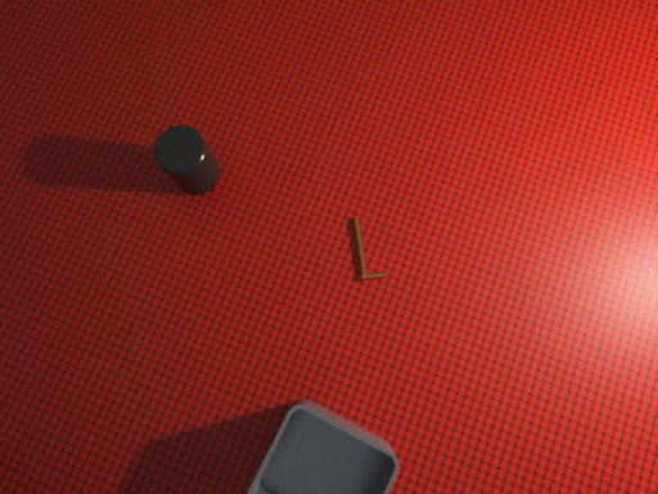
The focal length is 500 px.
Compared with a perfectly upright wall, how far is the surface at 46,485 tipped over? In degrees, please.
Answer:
90 deg
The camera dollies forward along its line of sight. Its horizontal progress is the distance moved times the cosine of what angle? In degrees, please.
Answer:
77 deg
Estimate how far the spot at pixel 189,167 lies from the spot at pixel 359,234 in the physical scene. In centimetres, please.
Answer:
18.2 centimeters
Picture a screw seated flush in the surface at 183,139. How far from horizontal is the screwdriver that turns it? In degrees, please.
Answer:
90 deg
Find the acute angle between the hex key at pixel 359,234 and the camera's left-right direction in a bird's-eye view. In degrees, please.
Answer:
83 deg
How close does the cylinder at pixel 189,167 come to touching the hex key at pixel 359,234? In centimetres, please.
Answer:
15.2 centimeters
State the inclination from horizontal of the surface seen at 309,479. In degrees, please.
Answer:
0 deg
